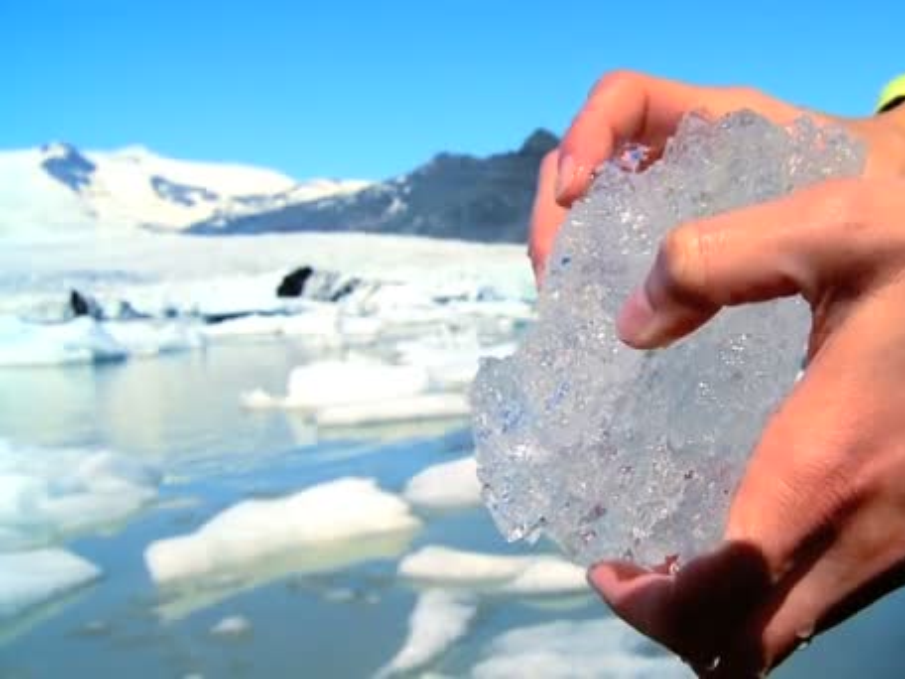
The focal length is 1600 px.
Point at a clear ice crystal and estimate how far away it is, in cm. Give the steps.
Location: (634, 406)
Endpoints: (558, 544), (757, 116)
Size in the image = √((757 - 558)² + (544 - 116)²) = 472 px
True size ≈ 17.0 cm
Distance = focal length · true size / size in the image = 1600 · 17.0 / 472 = 57.6 cm
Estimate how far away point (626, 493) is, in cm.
57.4
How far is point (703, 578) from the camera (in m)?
0.493
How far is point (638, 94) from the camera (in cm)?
63.2
